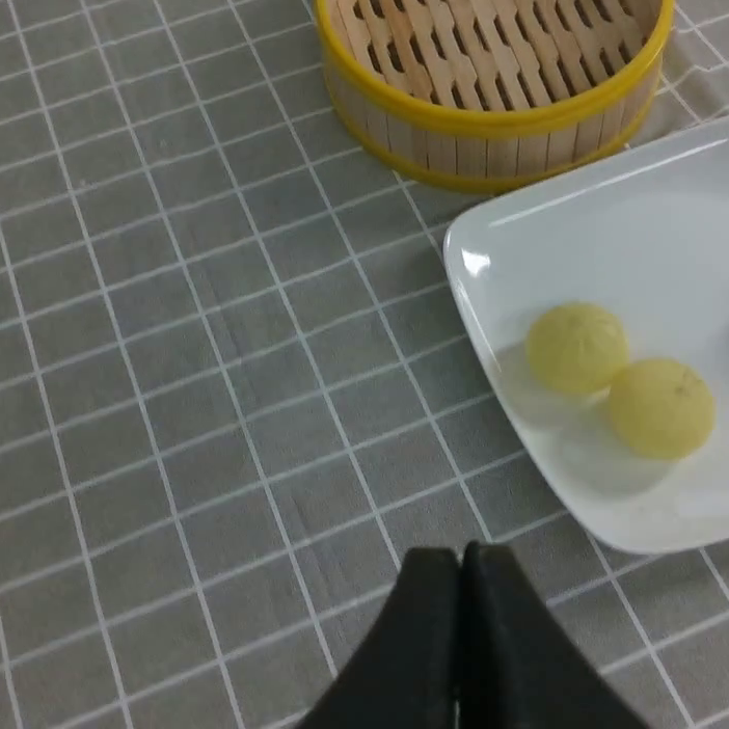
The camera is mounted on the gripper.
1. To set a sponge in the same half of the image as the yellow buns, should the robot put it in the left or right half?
right
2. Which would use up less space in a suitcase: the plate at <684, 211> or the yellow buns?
the yellow buns
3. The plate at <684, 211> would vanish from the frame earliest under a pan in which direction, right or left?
left
